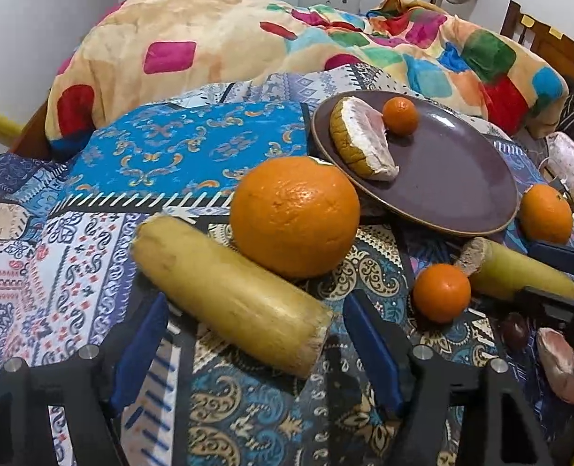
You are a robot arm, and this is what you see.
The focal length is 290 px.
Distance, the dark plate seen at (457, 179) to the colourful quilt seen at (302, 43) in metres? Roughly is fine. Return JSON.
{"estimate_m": 0.36}
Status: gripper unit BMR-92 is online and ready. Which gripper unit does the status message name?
BMR-92
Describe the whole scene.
Several orange fruits and long yellowish-green pieces lie on patterned fabric, with a dark round plate holding a small orange fruit and a pale piece with a reddish rind. A cloth with bright patches of colour is bunched up behind them. Black gripper fingers with blue parts reach in from the bottom.
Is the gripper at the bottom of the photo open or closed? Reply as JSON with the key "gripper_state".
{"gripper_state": "open"}
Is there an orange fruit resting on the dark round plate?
Yes, a small orange fruit is on the plate.
